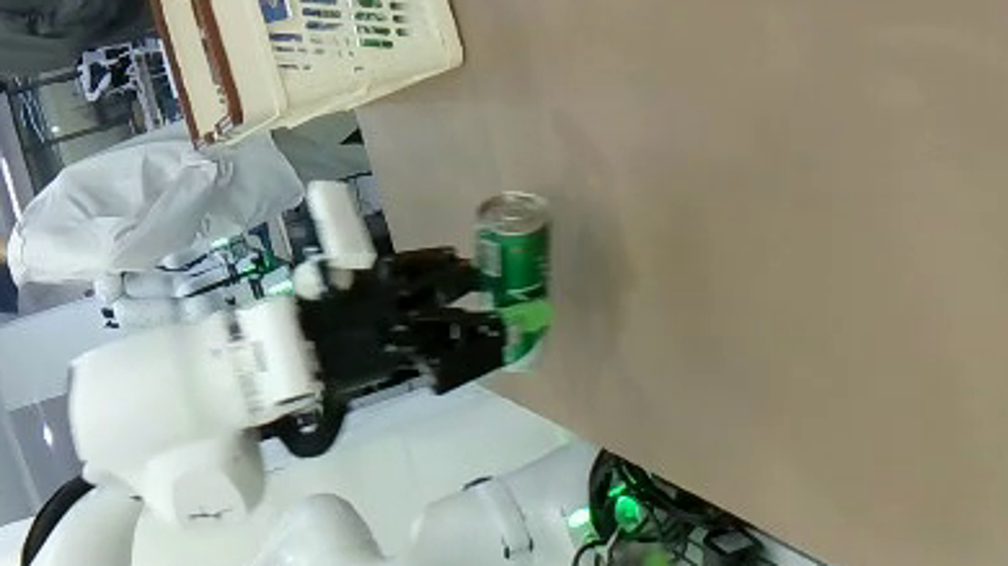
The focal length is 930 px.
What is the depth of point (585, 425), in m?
0.77
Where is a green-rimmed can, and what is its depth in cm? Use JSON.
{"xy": [513, 223], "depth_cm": 64.2}
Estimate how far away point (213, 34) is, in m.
0.70
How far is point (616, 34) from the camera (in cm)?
53.7
